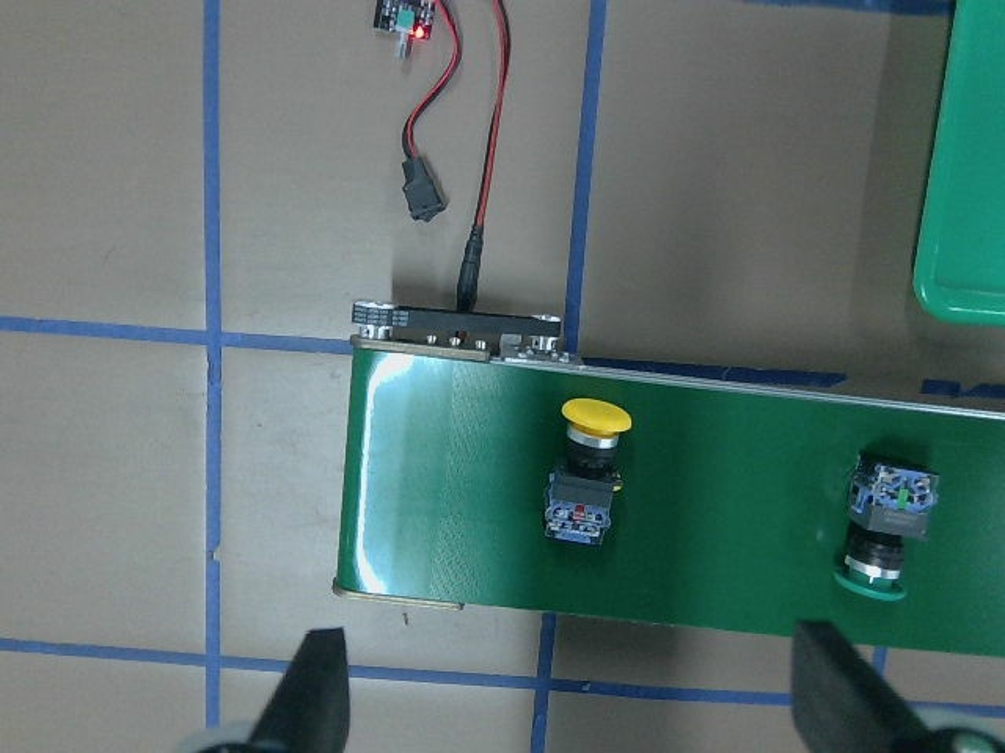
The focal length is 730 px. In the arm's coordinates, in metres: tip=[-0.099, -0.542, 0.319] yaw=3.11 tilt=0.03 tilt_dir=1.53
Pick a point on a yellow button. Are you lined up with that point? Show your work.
Yellow button: at (594, 416)
Where the gripper would land: (531, 412)
Error right in the image ≈ 0.034 m
Error up in the image ≈ -0.001 m
Image right, in the arm's axes = (cos(yaw), sin(yaw)) = (cos(3.11), sin(3.11)) = (-1.000, 0.032)
Image up, in the arm's axes = (-sin(yaw), cos(yaw)) = (-0.032, -1.000)
Move = error right × image right + error up × image up = 0.034 × (-1.000, 0.032) + (-0.001) × (-0.032, -1.000) = (-0.034, 0.002) m
Target = tip + move = (-0.099, -0.542) + (-0.034, 0.002) = (-0.133, -0.540) m
Distance to move = √((-0.034)² + 0.002²) = 0.034 m
Lined up (within 0.02 m)? 0.034 ≥ 0.02, so no
